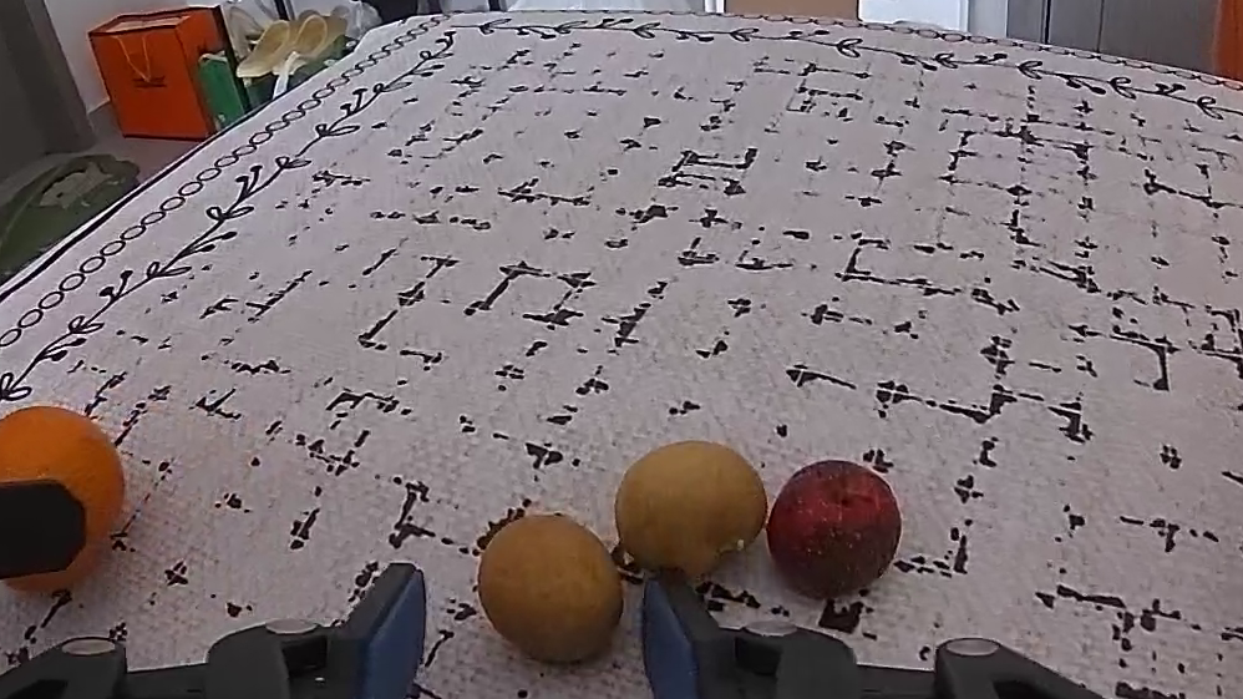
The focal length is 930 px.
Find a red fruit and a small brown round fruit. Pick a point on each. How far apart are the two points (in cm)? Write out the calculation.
Red fruit: at (832, 522), depth ≈ 15.9 cm
Small brown round fruit: at (549, 589), depth ≈ 15.8 cm
Difference in the image plane ≈ 5.2 cm
Depth difference = 15.9 - 15.8 = 0.1 cm
Distance = √(difference in the image plane² + depth difference²) = √(5.2² + 0.1²) = 5.2 cm
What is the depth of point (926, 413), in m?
0.19
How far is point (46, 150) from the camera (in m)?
2.52
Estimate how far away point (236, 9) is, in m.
1.87
